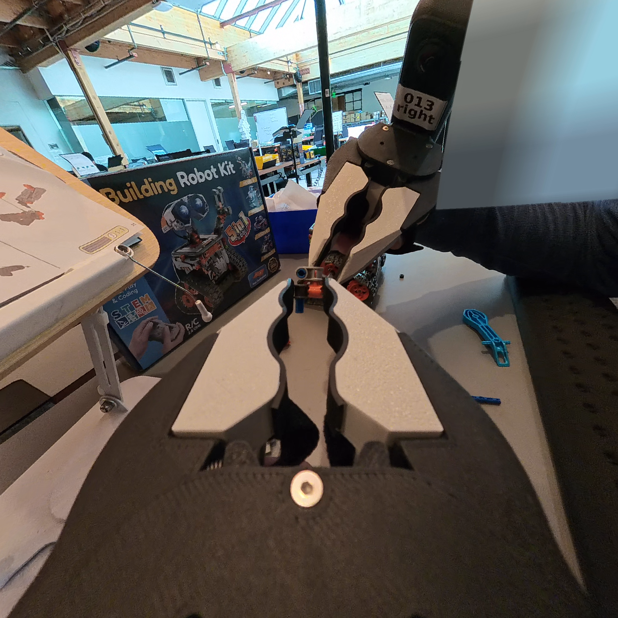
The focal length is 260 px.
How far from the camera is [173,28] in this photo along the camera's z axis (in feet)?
15.74

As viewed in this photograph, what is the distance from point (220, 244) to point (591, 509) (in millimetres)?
464

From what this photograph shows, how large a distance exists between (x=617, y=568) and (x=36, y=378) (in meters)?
0.60

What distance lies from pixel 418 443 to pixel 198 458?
50 mm

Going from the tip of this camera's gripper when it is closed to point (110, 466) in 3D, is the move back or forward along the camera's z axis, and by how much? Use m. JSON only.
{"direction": "back", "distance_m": 0.095}

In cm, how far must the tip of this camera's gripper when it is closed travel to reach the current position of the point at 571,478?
23.2

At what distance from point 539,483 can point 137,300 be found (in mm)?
429

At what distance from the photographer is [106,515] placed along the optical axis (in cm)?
4.9

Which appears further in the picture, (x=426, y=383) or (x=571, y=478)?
(x=571, y=478)

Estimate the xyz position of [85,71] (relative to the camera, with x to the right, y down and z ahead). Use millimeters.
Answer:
(-3980, -4226, 4610)

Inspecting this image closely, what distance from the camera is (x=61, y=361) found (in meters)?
0.39

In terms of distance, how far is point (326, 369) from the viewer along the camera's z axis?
310 mm

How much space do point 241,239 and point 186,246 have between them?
10.3 centimetres

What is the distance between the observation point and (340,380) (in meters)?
0.08

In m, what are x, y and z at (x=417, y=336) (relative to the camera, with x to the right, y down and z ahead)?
(0.140, 0.036, 0.336)

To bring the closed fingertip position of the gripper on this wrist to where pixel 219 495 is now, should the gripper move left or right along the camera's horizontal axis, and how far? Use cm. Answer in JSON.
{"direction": "left", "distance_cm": 1.7}

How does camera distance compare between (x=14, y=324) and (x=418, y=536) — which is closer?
(x=418, y=536)

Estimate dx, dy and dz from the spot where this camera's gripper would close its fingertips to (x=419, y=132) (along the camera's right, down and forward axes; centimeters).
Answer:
(9.5, -13.6, 7.1)

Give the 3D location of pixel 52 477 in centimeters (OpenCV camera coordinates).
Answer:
(-23.5, 15.4, 23.7)

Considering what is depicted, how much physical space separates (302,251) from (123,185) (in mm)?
372

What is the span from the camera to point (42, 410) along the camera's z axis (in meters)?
0.32

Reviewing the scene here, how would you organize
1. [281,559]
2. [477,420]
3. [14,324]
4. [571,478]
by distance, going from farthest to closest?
[571,478] → [14,324] → [477,420] → [281,559]

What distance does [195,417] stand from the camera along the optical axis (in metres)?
0.07

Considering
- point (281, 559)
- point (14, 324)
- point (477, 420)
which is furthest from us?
point (14, 324)

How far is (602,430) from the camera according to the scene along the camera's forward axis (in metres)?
0.20

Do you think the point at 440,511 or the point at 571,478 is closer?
the point at 440,511

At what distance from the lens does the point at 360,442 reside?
0.229 ft
